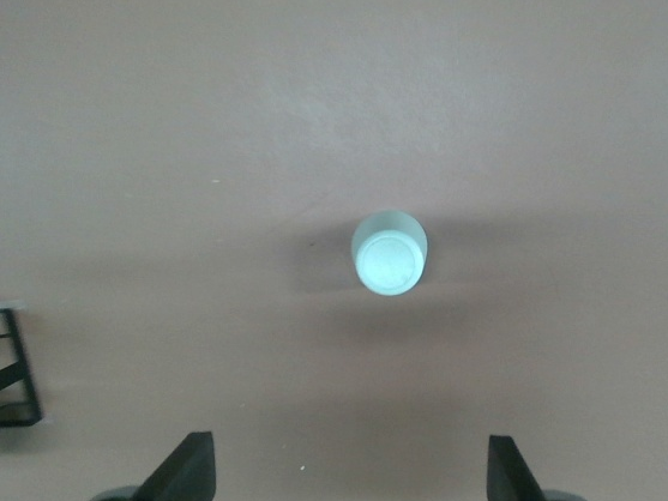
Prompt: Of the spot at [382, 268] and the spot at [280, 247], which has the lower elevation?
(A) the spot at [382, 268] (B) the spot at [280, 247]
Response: (B) the spot at [280, 247]

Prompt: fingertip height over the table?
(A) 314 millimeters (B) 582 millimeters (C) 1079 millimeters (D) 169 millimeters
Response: (A) 314 millimeters

